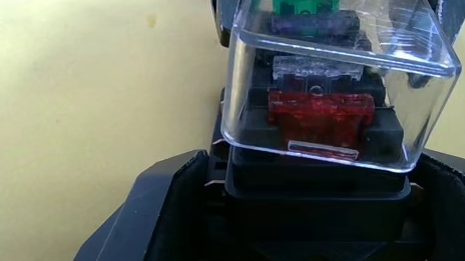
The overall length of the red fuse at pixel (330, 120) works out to 18 millimetres.
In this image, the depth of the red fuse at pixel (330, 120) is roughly 71 millimetres.
